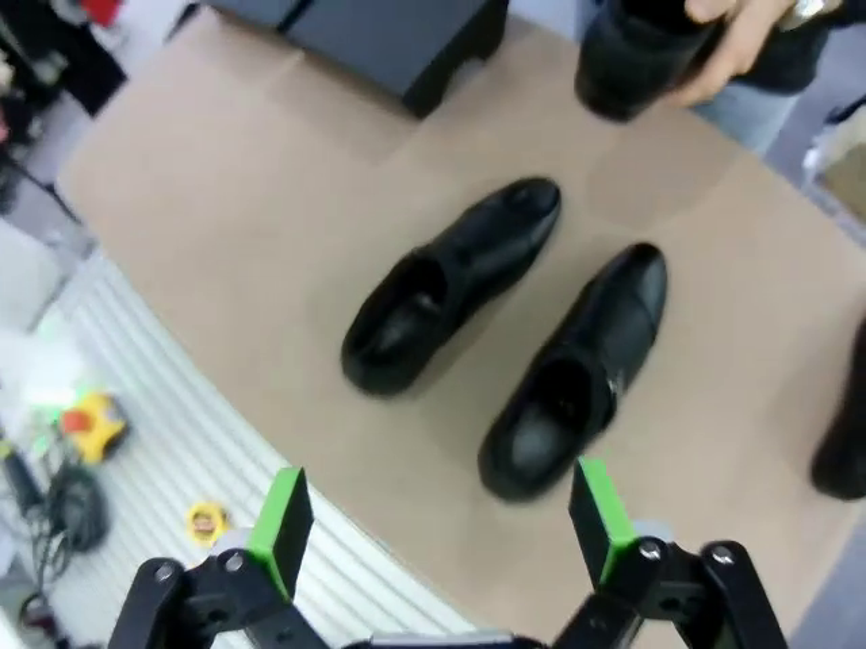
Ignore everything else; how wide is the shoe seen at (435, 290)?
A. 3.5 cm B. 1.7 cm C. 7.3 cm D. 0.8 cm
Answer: C
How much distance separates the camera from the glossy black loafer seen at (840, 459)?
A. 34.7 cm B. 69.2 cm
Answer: A
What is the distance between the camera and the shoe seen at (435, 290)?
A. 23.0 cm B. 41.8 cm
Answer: B
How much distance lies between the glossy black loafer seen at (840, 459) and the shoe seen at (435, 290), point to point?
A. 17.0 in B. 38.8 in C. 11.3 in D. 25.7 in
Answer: A
